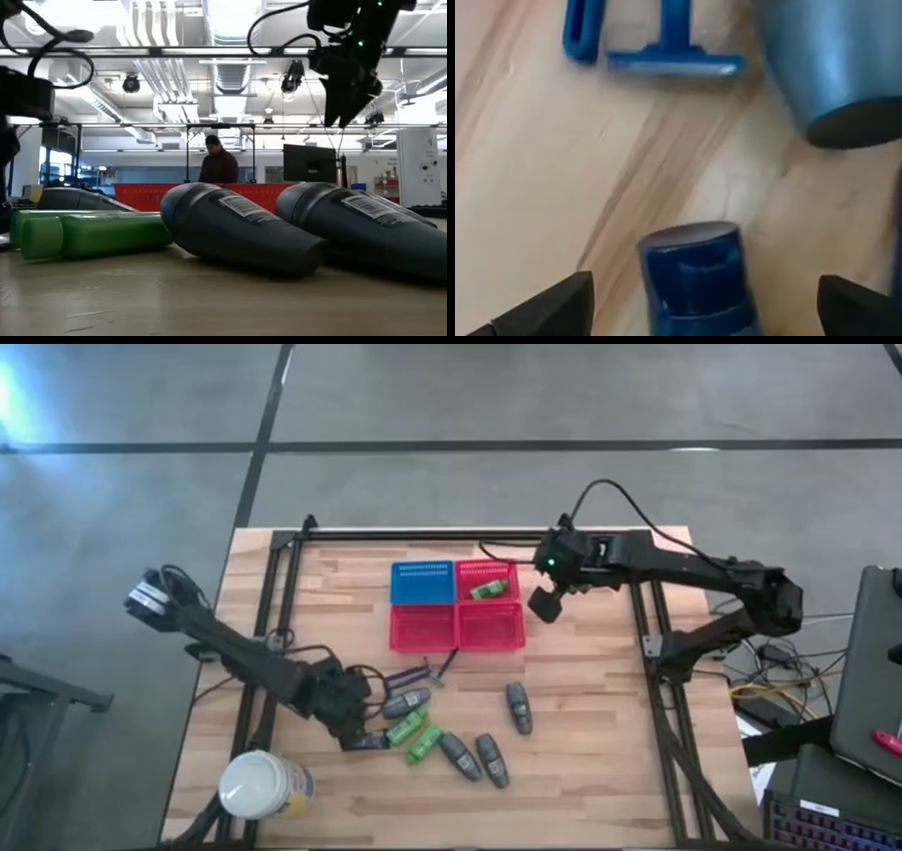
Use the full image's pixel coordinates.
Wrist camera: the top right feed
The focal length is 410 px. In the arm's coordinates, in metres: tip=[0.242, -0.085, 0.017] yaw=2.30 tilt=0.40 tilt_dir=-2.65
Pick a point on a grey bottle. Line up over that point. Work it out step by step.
Grey bottle: at (848, 59)
Where the gripper would land: (707, 290)
Offset right in the picture ≈ 0.029 m
Offset up in the picture ≈ 0.055 m
Picture right, in the arm's axes = (cos(yaw), sin(yaw)) = (cos(2.30), sin(2.30)) = (-0.666, 0.746)
Picture up, in the arm's axes = (-sin(yaw), cos(yaw)) = (-0.746, -0.666)
Move = offset right × picture right + offset up × picture up = 0.029 × (-0.666, 0.746) + 0.055 × (-0.746, -0.666) = (-0.060, -0.015) m
Goal = tip + move = (0.242, -0.085) + (-0.060, -0.015) = (0.182, -0.100) m
Length of the move = √((-0.060)² + (-0.015)²) = 0.062 m
Already lined up (within 0.02 m)? 0.062 ≥ 0.02, so no
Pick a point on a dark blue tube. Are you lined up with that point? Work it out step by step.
Dark blue tube: at (707, 335)
Where the gripper would land: (707, 290)
Offset right in the picture ≈ -0.001 m
Offset up in the picture ≈ -0.011 m
Picture right, in the arm's axes = (cos(yaw), sin(yaw)) = (cos(2.30), sin(2.30)) = (-0.666, 0.746)
Picture up, in the arm's axes = (-sin(yaw), cos(yaw)) = (-0.746, -0.666)
Move = offset right × picture right + offset up × picture up = -0.001 × (-0.666, 0.746) + (-0.011) × (-0.746, -0.666) = (0.009, 0.007) m
Goal = tip + move = (0.242, -0.085) + (0.009, 0.007) = (0.251, -0.078) m
Length of the move = √(0.009² + 0.007²) = 0.011 m
Lined up (within 0.02 m)? 0.011 < 0.02, so yes
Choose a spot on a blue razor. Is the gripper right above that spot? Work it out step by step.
Blue razor: at (673, 47)
Where the gripper would land: (707, 290)
Offset right in the picture ≈ -0.009 m
Offset up in the picture ≈ 0.068 m
Picture right, in the arm's axes = (cos(yaw), sin(yaw)) = (cos(2.30), sin(2.30)) = (-0.666, 0.746)
Picture up, in the arm's axes = (-sin(yaw), cos(yaw)) = (-0.746, -0.666)
Move = offset right × picture right + offset up × picture up = -0.009 × (-0.666, 0.746) + 0.068 × (-0.746, -0.666) = (-0.045, -0.052) m
Goal = tip + move = (0.242, -0.085) + (-0.045, -0.052) = (0.197, -0.137) m
Length of the move = √((-0.045)² + (-0.052)²) = 0.069 m
Lined up (within 0.02 m)? 0.069 ≥ 0.02, so no
